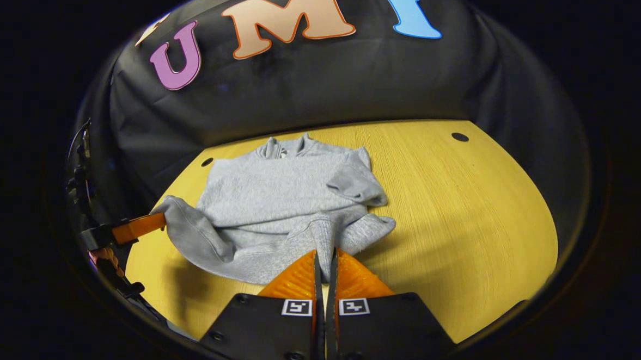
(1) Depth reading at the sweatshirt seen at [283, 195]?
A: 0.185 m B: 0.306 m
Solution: B
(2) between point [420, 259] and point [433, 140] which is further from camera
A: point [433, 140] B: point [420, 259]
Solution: A
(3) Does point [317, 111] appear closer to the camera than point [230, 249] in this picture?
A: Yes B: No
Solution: B
